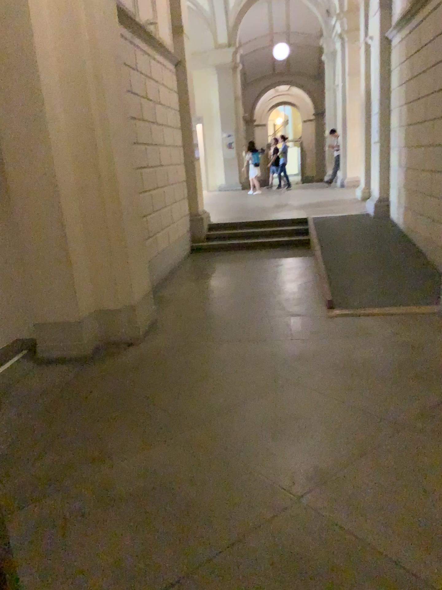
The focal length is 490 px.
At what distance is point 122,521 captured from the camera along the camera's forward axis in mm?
2131

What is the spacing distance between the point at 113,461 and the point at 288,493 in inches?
37.0

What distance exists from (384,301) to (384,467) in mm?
2608

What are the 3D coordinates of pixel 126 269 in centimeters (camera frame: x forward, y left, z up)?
(419, 80, 16)

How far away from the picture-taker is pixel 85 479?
2.43 m

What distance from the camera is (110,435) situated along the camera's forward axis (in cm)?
282

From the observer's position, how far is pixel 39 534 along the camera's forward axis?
6.83 ft

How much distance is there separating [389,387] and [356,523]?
1265mm

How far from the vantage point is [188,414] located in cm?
300

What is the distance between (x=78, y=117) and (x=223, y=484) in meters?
2.85

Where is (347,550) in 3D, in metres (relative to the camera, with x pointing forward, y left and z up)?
(1.88, -0.49, -1.01)

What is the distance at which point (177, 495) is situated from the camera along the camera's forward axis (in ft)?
7.45

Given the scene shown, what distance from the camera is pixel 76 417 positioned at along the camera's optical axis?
3066 millimetres

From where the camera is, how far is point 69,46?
358 cm

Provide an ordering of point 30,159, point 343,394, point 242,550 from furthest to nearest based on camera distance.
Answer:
1. point 30,159
2. point 343,394
3. point 242,550

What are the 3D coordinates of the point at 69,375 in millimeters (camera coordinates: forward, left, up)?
(3705, 1145, -660)

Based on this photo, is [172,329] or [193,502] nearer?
[193,502]

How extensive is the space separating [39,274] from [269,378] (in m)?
2.03

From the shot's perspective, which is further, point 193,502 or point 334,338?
point 334,338

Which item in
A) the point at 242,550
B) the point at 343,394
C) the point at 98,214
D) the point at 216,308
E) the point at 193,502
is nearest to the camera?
the point at 242,550

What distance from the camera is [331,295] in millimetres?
4930

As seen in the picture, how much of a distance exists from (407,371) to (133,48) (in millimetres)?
3623
